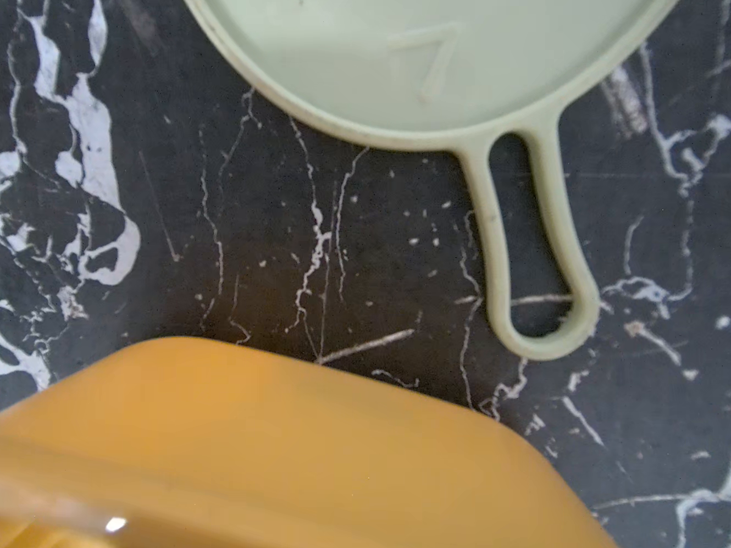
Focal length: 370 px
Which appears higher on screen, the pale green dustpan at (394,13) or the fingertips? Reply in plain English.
In the picture, the pale green dustpan at (394,13) appears higher than the fingertips.
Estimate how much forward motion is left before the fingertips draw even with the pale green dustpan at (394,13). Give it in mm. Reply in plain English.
Measured along the approach axis, the fingertips are short of the pale green dustpan at (394,13) by 30 mm.
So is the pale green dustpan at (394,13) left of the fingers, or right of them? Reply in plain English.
Compared with the jaws, the pale green dustpan at (394,13) is off to the right.
